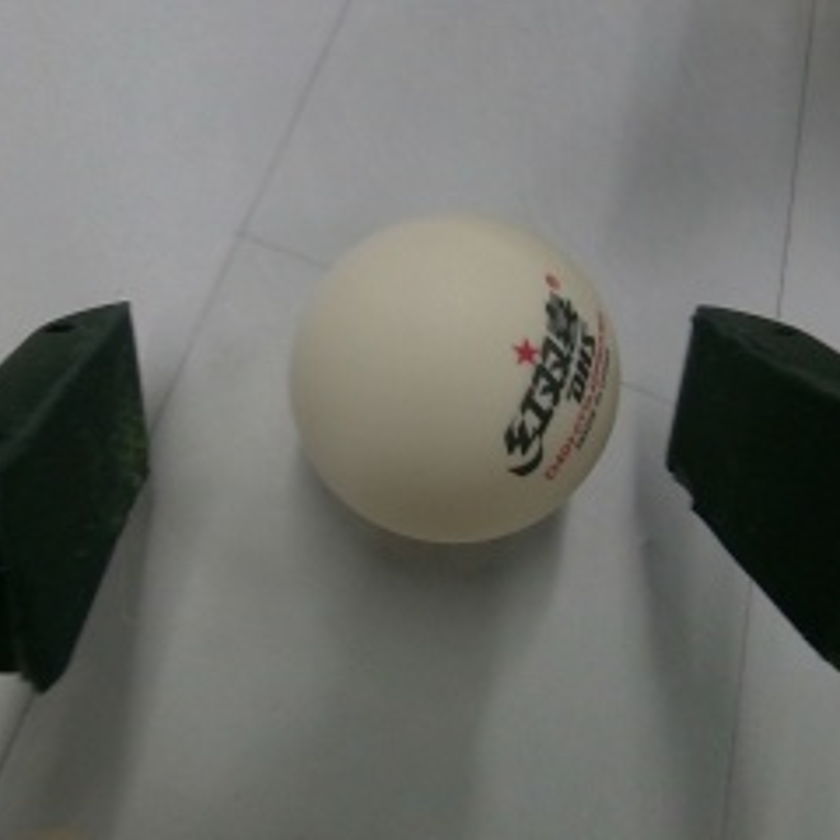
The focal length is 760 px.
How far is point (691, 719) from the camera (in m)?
0.107
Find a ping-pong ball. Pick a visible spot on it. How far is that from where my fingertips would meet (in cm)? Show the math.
Where the fingertips would meet: pixel (393, 387), depth ≈ 10.8 cm
Ping-pong ball: pixel (456, 376), depth ≈ 7.6 cm
Ahead = object depth − fingertip depth = 7.6 − 10.8 = -3.2 cm
Right of the fingertips ≈ 0.5 cm
Down from the fingertips ≈ 0.0 cm
Distance = √(ahead² + right² + down²) = √((-3.2)² + 0.5² + 0.0²) = 3.2 cm
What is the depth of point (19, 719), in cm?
9.1
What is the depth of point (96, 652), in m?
0.095
